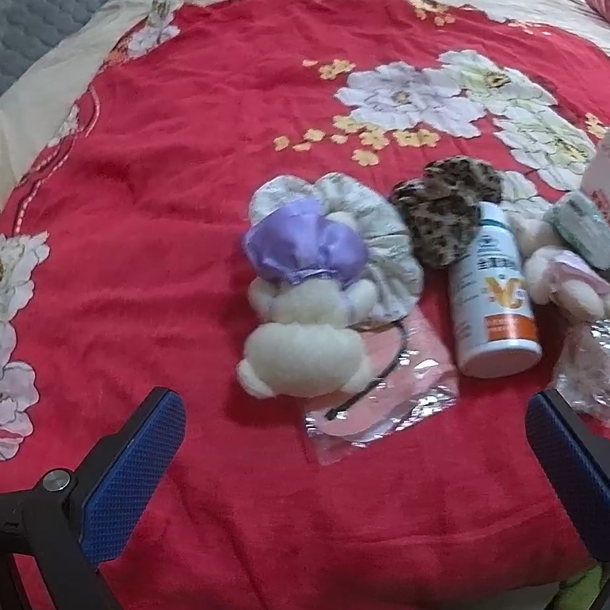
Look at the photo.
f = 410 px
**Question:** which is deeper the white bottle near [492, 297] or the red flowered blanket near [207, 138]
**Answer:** red flowered blanket

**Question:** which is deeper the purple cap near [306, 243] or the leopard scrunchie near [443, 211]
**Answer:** leopard scrunchie

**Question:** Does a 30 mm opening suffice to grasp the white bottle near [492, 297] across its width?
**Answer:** nope

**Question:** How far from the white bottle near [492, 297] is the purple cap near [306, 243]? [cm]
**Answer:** 10.8

